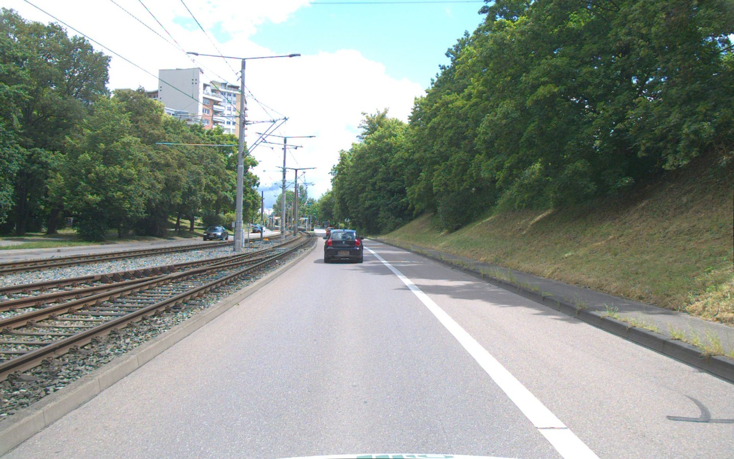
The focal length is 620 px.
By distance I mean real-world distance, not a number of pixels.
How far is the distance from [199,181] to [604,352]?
56.3m

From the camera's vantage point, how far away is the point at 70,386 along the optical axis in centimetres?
551

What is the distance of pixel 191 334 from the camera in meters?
8.63

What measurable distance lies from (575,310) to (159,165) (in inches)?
1873

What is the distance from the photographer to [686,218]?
16.5 metres

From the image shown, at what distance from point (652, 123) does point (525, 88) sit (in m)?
8.51

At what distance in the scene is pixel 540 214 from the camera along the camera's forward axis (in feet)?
103

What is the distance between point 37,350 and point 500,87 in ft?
71.3

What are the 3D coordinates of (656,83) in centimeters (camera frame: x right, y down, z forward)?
(981, -468, 2137)

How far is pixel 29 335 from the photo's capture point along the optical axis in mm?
8768

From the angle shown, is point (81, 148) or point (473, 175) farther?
point (81, 148)

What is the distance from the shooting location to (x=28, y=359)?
6.58m

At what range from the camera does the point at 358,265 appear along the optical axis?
82.5 ft

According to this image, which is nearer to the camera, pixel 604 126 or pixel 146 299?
pixel 146 299

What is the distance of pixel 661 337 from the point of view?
26.5ft

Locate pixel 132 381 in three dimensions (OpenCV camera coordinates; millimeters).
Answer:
(-2349, 1456, 6042)

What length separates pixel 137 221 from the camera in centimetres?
4950

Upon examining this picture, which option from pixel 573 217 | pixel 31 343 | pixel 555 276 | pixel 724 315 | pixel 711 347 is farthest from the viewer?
pixel 573 217

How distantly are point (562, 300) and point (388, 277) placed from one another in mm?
7690

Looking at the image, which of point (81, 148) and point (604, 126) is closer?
point (604, 126)

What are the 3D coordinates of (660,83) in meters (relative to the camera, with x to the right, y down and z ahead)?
(9.98, -4.70, 21.41)

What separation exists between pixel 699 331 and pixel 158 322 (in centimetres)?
765

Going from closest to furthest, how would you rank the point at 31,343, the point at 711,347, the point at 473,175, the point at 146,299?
the point at 711,347
the point at 31,343
the point at 146,299
the point at 473,175
